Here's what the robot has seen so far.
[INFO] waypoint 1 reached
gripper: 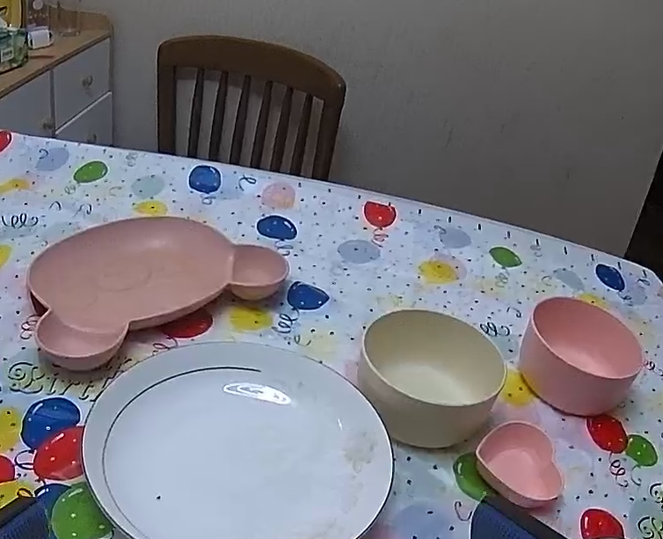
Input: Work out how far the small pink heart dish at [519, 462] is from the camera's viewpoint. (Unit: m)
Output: 0.47 meters.
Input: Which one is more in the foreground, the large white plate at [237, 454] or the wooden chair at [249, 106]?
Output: The large white plate.
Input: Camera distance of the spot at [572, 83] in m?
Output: 1.33 meters.
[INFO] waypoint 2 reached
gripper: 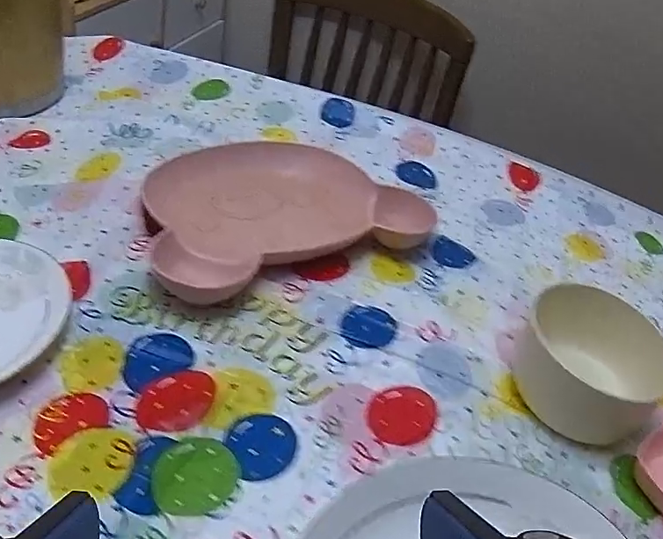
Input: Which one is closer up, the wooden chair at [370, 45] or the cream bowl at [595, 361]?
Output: The cream bowl.
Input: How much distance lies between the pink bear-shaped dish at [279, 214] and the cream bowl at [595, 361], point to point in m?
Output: 0.27 meters.
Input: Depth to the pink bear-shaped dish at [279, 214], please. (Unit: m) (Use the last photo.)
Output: 0.53 meters.
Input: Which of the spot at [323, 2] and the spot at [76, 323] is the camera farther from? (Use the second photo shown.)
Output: The spot at [323, 2].
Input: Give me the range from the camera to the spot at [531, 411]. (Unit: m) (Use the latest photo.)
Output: 0.41 meters.
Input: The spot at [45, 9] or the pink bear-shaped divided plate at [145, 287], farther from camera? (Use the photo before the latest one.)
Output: The spot at [45, 9].
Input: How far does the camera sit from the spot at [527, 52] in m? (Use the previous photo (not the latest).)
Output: 1.32 meters.
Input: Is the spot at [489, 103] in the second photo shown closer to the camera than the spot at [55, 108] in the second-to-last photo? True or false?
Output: False.
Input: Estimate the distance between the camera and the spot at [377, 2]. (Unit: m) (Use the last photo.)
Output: 1.24 meters.
